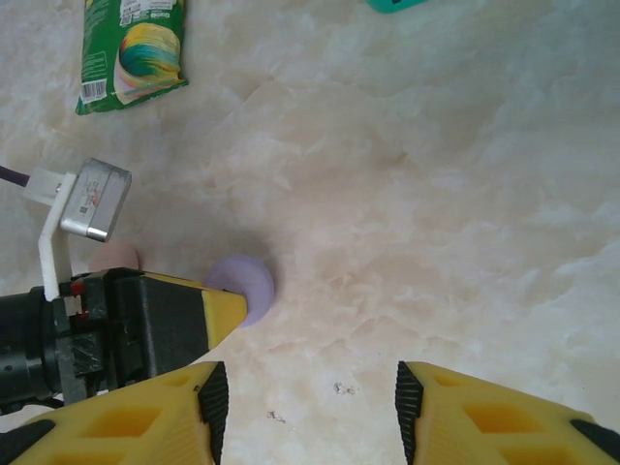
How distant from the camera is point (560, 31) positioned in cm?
22.1

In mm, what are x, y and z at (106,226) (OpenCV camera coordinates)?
(-108, -6, 201)

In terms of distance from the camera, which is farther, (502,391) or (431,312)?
(431,312)

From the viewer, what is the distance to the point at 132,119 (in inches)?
14.48

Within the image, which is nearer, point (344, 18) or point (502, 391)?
point (502, 391)

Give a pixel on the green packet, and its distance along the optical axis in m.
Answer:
[131, 49], 0.338 m

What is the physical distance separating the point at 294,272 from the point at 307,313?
0.03 meters

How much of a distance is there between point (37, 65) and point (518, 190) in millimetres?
537

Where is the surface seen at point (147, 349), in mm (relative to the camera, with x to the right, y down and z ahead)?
(-87, 60, 203)

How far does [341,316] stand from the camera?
25.2 centimetres

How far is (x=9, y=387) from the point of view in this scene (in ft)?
0.61

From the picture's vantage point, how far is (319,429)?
0.808 ft

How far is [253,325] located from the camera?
277mm

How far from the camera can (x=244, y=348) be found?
0.28 m

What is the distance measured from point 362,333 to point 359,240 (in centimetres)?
6.0

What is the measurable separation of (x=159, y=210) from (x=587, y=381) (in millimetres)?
324

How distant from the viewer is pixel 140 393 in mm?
73

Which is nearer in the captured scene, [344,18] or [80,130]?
[344,18]
